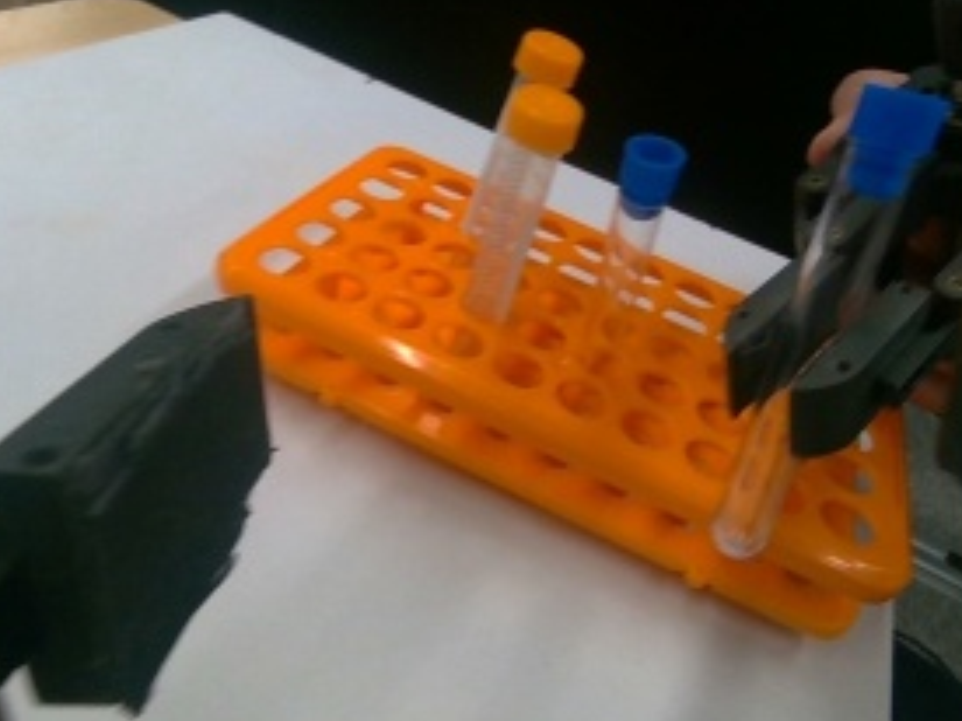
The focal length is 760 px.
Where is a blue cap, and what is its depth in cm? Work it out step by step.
Location: (897, 120)
Opposite edges: (874, 199), (909, 93)
Apparent size = sqrt((909 - 874)^2 + (199 - 93)^2) = 112 px
Actual size: about 2.1 cm
Depth = focal length * actual size / apparent size = 760 * 2.1 / 112 = 14.2 cm
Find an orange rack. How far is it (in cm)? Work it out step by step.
Location: (564, 400)
Opposite edges: (271, 217), (906, 535)
Apparent size = sqrt((906 - 271)^2 + (535 - 217)^2) = 710 px
Actual size: about 24.0 cm
Depth = focal length * actual size / apparent size = 760 * 24.0 / 710 = 25.7 cm
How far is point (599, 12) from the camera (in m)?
1.030
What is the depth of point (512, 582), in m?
0.244
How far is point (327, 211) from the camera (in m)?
0.292
